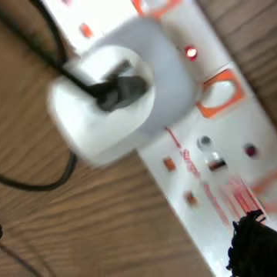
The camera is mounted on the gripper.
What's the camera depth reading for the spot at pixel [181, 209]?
14.5 cm
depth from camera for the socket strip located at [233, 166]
12.7 cm
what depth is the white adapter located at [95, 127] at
11.2 cm
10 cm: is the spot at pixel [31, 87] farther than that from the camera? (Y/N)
Y
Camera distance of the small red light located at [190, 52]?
12.0 cm
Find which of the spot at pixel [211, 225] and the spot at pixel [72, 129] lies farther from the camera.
The spot at pixel [211, 225]
